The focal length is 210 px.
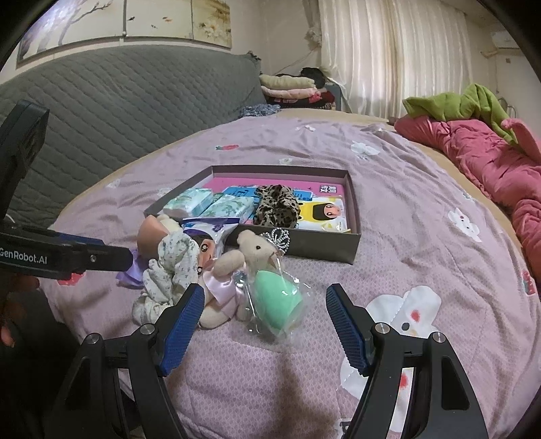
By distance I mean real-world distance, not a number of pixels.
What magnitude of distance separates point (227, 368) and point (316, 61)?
10.116ft

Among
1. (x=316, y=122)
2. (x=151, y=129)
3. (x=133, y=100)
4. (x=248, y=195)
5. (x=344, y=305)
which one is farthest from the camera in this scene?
(x=316, y=122)

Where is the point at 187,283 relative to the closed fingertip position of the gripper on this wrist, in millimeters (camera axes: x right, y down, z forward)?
(-64, 4, 23)

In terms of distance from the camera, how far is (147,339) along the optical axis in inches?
2.50

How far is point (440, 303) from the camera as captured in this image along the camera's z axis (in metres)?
0.153

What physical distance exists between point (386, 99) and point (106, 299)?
3.053 meters

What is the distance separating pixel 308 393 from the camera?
4.67 inches

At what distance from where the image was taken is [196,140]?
0.723 meters

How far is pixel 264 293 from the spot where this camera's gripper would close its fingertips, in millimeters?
38

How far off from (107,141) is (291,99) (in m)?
1.639

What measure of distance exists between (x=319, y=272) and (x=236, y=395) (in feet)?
0.478

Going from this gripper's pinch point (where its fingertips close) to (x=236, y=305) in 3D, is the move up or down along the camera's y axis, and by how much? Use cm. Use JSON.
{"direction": "down", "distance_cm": 3.1}

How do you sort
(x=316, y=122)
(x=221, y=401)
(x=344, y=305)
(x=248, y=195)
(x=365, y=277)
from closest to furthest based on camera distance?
(x=344, y=305), (x=221, y=401), (x=365, y=277), (x=248, y=195), (x=316, y=122)

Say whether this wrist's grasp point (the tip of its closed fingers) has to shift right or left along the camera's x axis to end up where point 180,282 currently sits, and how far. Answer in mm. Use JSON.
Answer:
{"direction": "left", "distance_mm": 70}

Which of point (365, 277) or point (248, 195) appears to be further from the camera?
point (248, 195)

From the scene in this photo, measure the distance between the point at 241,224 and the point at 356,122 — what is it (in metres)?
1.186

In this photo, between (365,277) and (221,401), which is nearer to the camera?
(221,401)

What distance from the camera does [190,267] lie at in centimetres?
15.9

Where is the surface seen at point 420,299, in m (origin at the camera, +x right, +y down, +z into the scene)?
(0.158, 0.071, 0.165)

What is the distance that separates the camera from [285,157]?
0.522m

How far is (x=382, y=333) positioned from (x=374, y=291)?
137 millimetres

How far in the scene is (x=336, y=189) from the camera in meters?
0.374

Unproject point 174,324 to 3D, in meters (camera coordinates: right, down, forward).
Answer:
(-0.039, 0.039, 0.076)

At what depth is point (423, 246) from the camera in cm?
23.2

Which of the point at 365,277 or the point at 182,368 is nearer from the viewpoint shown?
the point at 182,368

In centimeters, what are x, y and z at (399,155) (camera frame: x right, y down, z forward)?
(40.6, -23.2, 51.9)

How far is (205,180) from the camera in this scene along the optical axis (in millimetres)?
439
